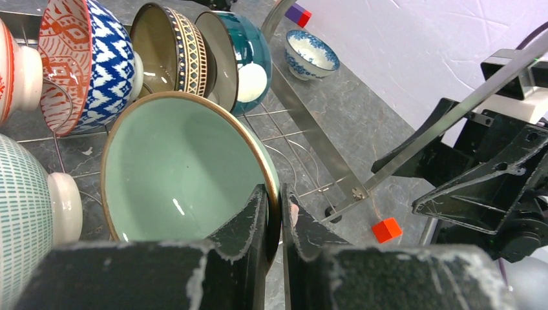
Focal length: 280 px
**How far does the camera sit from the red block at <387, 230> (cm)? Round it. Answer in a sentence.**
Its depth is about 38 cm.

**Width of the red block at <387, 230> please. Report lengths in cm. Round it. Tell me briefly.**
3 cm, roughly.

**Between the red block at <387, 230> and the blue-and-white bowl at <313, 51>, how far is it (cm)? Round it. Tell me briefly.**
Just about 39 cm.

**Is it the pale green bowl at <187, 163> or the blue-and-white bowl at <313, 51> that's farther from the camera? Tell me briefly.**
the blue-and-white bowl

